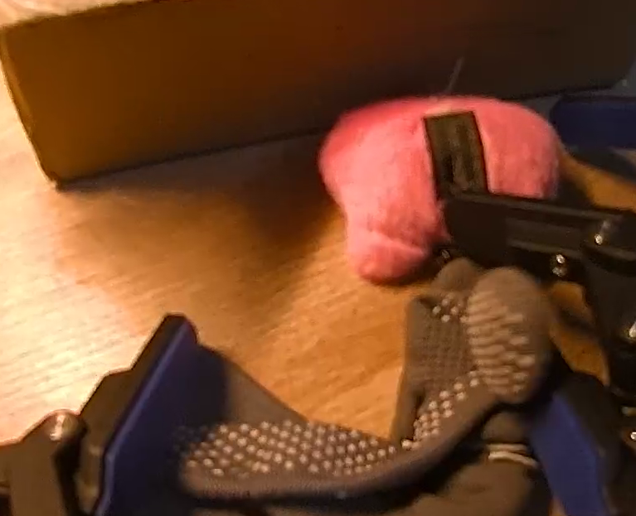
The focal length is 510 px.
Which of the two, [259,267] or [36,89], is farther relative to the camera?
[259,267]

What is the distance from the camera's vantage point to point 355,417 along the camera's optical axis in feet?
0.41

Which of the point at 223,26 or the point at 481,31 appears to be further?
the point at 481,31

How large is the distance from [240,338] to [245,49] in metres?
0.08

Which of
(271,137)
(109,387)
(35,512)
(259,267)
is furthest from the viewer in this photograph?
(271,137)

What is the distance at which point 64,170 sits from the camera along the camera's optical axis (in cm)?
15.2

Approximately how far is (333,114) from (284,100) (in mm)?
22

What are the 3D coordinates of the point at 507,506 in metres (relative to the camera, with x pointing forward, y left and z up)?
(0.097, -0.040, -0.056)

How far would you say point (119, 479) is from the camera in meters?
0.08

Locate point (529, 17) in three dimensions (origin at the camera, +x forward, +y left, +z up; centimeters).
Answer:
(14.8, -7.2, 8.0)

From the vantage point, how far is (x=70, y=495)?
6.9cm

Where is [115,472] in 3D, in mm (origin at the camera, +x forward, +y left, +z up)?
(76, 34, -37)

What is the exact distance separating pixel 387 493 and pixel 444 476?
0.045 feet

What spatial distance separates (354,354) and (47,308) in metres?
0.09

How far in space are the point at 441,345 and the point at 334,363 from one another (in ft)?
0.10

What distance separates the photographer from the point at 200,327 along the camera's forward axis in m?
0.14

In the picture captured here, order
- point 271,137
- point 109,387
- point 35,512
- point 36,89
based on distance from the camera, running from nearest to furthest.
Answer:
point 35,512 → point 109,387 → point 36,89 → point 271,137

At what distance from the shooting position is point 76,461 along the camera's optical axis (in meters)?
0.08

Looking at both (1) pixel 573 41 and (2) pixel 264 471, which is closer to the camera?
(2) pixel 264 471

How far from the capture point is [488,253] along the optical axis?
0.13 metres

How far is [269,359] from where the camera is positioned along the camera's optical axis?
133mm

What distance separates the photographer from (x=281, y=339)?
0.447 ft
